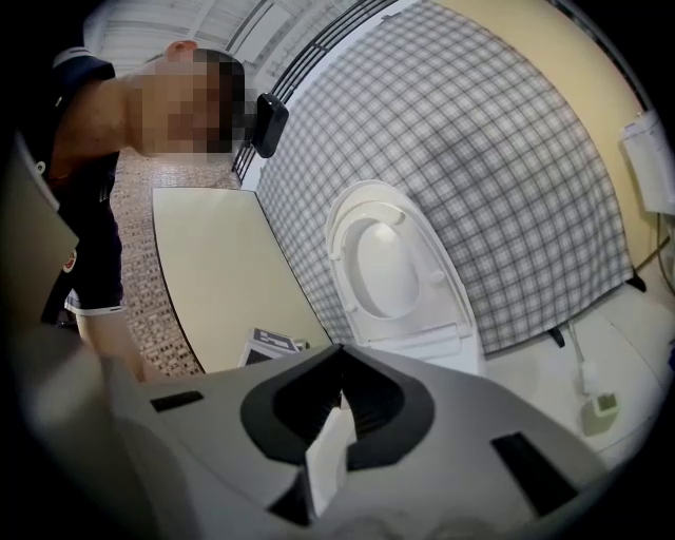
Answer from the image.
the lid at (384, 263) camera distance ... 50.3 cm.
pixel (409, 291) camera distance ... 46.0 cm.
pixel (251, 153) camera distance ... 227.9 cm.
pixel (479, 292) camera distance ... 51.3 cm.
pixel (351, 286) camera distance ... 52.8 cm.
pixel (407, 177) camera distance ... 54.4 cm.
